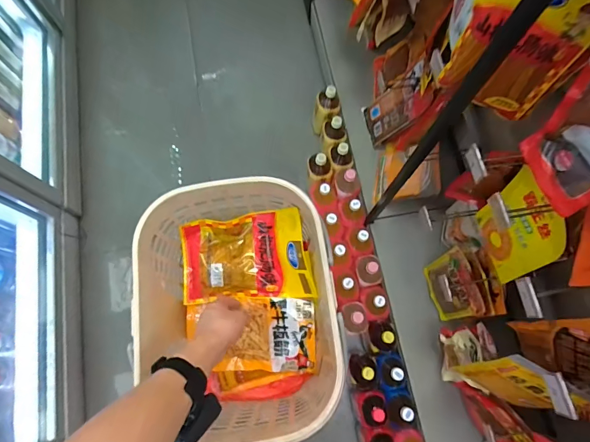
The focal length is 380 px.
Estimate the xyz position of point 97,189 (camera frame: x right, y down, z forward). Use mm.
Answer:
(-726, -116, 1402)

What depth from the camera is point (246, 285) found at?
0.706m

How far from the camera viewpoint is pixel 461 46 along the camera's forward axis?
628 millimetres

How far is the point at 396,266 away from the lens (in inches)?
45.60

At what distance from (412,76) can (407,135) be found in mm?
308

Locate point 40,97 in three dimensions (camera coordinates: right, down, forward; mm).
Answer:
(-847, -412, 1269)

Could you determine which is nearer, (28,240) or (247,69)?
(28,240)

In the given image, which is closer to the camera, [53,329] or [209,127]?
[53,329]

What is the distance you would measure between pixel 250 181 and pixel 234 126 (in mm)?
983

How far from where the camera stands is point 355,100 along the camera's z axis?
1350 millimetres

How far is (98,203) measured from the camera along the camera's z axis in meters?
1.388

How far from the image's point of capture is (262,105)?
1.558 meters

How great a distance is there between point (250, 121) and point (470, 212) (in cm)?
93.3

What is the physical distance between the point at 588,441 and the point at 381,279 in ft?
2.144

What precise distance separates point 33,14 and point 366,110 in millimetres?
1137

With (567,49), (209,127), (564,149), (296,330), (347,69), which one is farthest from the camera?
(209,127)

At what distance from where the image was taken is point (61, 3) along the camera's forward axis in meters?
1.408

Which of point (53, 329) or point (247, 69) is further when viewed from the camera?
point (247, 69)

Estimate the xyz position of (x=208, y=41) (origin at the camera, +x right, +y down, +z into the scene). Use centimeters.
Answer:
(-33.8, -70.3, 149.8)

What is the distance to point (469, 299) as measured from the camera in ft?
3.067

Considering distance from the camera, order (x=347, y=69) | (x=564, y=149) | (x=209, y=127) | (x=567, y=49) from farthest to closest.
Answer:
(x=209, y=127)
(x=347, y=69)
(x=564, y=149)
(x=567, y=49)

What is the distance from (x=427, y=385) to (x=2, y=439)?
3.802 feet

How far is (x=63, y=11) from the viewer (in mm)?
1421
